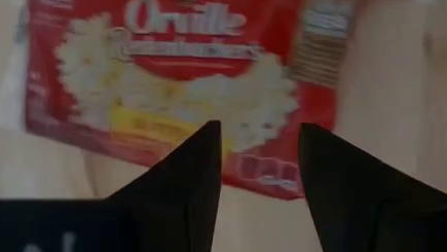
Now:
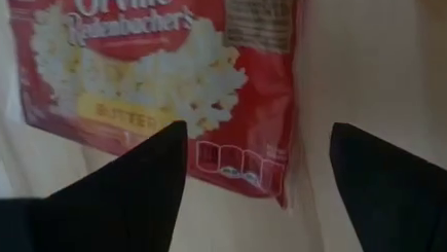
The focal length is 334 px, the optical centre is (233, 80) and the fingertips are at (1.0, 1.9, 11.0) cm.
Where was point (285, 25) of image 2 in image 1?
[338, 68]
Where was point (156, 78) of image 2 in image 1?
[210, 99]
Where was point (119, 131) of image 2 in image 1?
[156, 143]
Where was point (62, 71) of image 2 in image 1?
[94, 83]
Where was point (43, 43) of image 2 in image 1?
[74, 53]
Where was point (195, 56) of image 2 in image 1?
[256, 83]
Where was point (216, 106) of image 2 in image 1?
[266, 126]
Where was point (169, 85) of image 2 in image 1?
[222, 106]
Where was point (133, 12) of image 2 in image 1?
[194, 38]
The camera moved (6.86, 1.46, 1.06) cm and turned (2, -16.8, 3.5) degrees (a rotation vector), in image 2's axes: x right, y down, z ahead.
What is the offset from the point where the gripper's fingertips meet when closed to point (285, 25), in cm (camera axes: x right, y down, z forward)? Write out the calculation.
Same point in image 1: (338, 68)
Lens distortion: small
Corrected for the turn = (338, 68) rotated by (-2, 16.8, -3.5) degrees = (459, 68)
Shift in x = 459 - 285 = 174 px
Pixels from centre = 459 - 233 = 226 px
Depth = (focal length * move right - pixels from centre * move ahead) / shift = (334 * 6.86 - 226 * 1.06) / 174 = (2291.24 - 239.56) / 174 = 2051.68 / 174 = 11.8 cm
Right of the camera = (x - centre x) * depth / focal length = (285 - 233) * 11.8 / 334 = 1.8 cm
Down from the camera = (y - centre y) * depth / focal length = (25 - 80) * 11.8 / 334 = -1.9 cm
Offset = (right, down, depth) - fingertips = (1.8, -1.9, 11.8) - (1.0, 1.9, 11.0) = (0.8, -3.8, 0.8) cm
Between the fingers? no
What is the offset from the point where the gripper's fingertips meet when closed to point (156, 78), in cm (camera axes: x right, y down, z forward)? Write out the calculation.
Same point in image 1: (210, 99)
Lens distortion: small
Corrected for the turn = (210, 99) rotated by (-2, 16.8, -3.5) degrees = (311, 110)
Shift in x = 311 - 156 = 155 px
Pixels from centre = 311 - 233 = 78 px
Depth = (focal length * move right - pixels from centre * move ahead) / shift = (334 * 6.86 - 78 * 1.06) / 155 = (2291.24 - 82.68) / 155 = 2208.56 / 155 = 14.2 cm
Right of the camera = (x - centre x) * depth / focal length = (156 - 233) * 14.2 / 334 = -3.3 cm
Down from the camera = (y - centre y) * depth / focal length = (78 - 80) * 14.2 / 334 = -0.1 cm
Offset = (right, down, depth) - fingertips = (-3.3, -0.1, 14.2) - (1.0, 1.9, 11.0) = (-4.3, -2.0, 3.2) cm
Between the fingers? no
